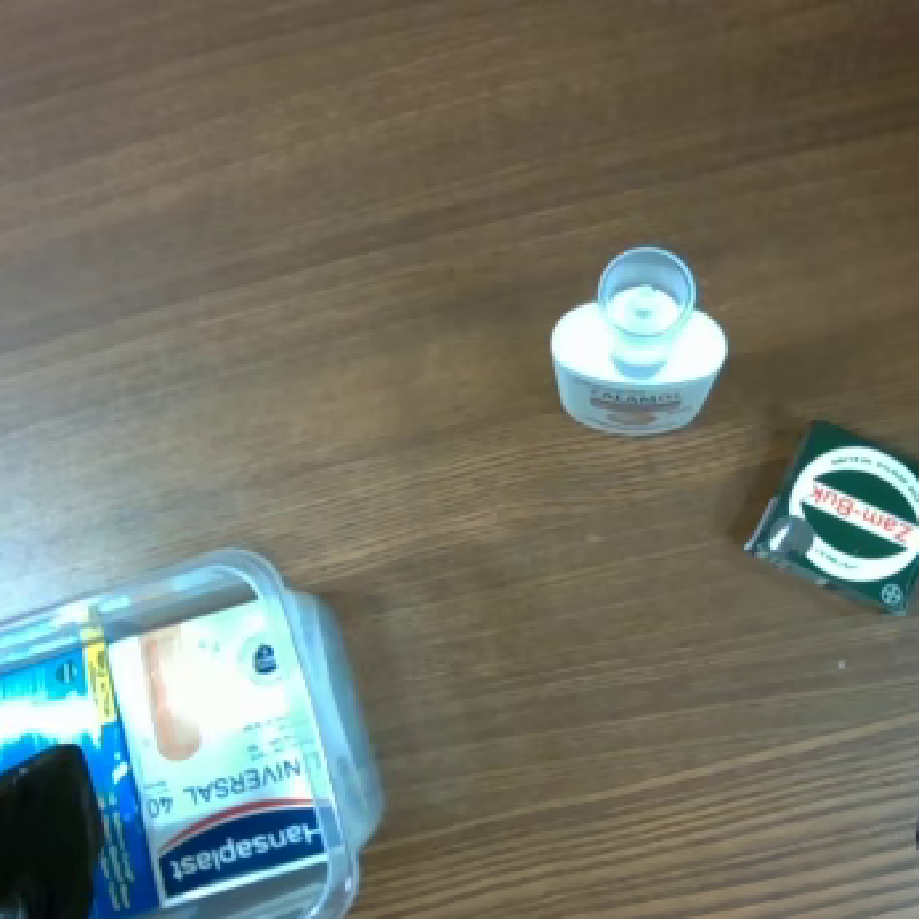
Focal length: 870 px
### Is the dark green square Zam-Buk packet at <853, 516> in the direction the gripper goes when it moves right in the camera image?
[A] no [B] yes
[B]

### If you numbered the small white-capped bottle at <636, 343> and the dark green square Zam-Buk packet at <853, 516> from right to left, which would get number 1: the dark green square Zam-Buk packet at <853, 516> or the small white-capped bottle at <636, 343>?
[A] the dark green square Zam-Buk packet [B] the small white-capped bottle
[A]

### If the photo were read like a map with north at the top, which of the small white-capped bottle at <636, 343> or the dark green square Zam-Buk packet at <853, 516> would be further north?
[A] the dark green square Zam-Buk packet [B] the small white-capped bottle
[B]

